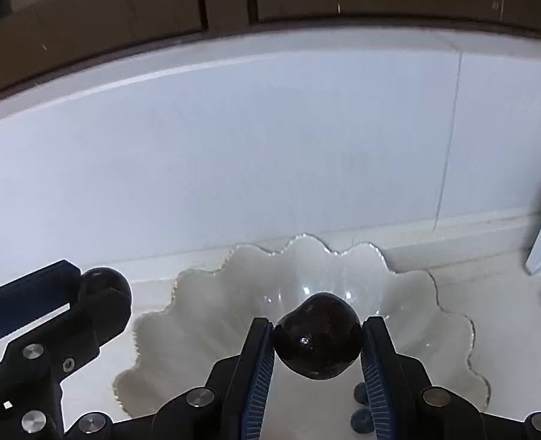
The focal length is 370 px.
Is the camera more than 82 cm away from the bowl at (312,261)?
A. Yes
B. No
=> B
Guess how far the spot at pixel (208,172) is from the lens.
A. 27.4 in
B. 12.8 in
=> B
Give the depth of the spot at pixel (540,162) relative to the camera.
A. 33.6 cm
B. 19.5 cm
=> A
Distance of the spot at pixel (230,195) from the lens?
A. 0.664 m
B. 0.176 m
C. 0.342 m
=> C
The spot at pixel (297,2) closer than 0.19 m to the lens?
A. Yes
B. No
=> B
